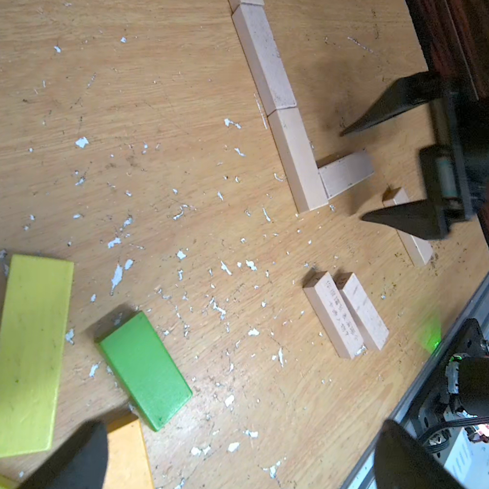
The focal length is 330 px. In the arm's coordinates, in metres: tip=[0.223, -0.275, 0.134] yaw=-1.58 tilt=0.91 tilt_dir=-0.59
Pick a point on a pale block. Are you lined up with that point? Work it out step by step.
Pale block: at (327, 302)
Where the gripper would land, going straight down: (113, 388)
Offset right in the picture ≈ 0.175 m
Offset up in the picture ≈ 0.056 m
Picture right, in the arm's axes = (cos(yaw), sin(yaw)) = (cos(-1.58), sin(-1.58)) = (-0.009, -1.000)
Picture up, in the arm's axes = (-sin(yaw), cos(yaw)) = (1.000, -0.009)
Move = offset right × picture right + offset up × picture up = 0.175 × (-0.009, -1.000) + 0.056 × (1.000, -0.009) = (0.054, -0.176) m
New position = tip + move = (0.223, -0.275) + (0.054, -0.176) = (0.277, -0.451) m
Distance to move = √(0.054² + (-0.176)²) = 0.184 m
Lined up (within 0.02 m)? 0.184 ≥ 0.02, so no
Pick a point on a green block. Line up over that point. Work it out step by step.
Green block: at (137, 354)
Where the gripper would land, going straight down: (113, 388)
Offset right in the picture ≈ 0.008 m
Offset up in the picture ≈ 0.018 m
Picture right, in the arm's axes = (cos(yaw), sin(yaw)) = (cos(-1.58), sin(-1.58)) = (-0.009, -1.000)
Picture up, in the arm's axes = (-sin(yaw), cos(yaw)) = (1.000, -0.009)
Move = offset right × picture right + offset up × picture up = 0.008 × (-0.009, -1.000) + 0.018 × (1.000, -0.009) = (0.018, -0.008) m
New position = tip + move = (0.223, -0.275) + (0.018, -0.008) = (0.241, -0.283) m
Distance to move = √(0.018² + (-0.008)²) = 0.01970 m
Lined up already (within 0.02 m)? 0.01970 < 0.02, so yes
